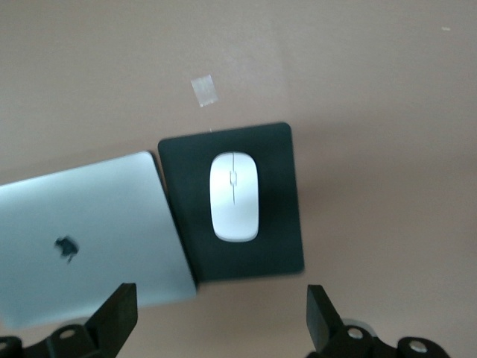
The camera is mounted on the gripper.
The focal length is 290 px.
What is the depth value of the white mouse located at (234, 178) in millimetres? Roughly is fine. about 344 millimetres
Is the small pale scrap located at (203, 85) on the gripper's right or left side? left
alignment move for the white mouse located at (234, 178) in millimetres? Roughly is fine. 2 millimetres to the right, then 51 millimetres up
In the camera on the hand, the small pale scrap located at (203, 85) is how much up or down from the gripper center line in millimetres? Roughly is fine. 158 millimetres up
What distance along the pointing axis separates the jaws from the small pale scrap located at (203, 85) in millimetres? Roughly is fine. about 180 millimetres
